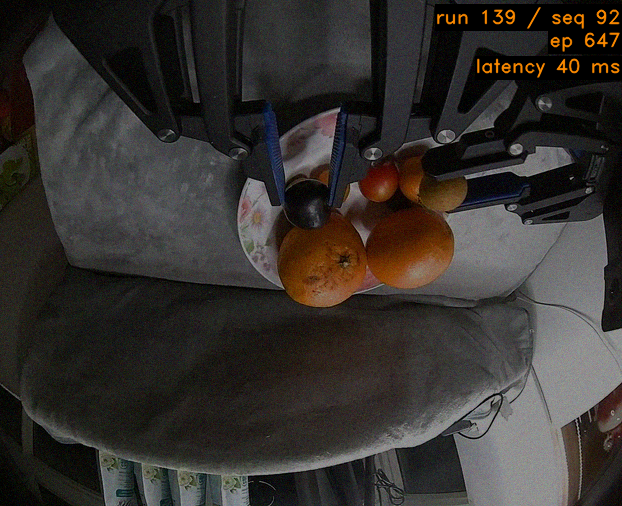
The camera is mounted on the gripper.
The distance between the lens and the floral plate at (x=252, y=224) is 0.17 metres.
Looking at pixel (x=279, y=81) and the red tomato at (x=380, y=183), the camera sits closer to pixel (x=279, y=81).
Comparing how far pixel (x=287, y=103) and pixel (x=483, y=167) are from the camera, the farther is pixel (x=287, y=103).
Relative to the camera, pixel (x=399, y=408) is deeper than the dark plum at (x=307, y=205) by 0.08 metres.
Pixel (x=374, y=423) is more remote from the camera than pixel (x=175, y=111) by 0.13 metres.
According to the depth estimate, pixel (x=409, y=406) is 0.20 metres from the camera.
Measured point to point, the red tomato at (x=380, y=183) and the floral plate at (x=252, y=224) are 0.09 metres apart.
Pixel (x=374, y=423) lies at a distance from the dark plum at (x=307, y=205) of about 0.20 metres.
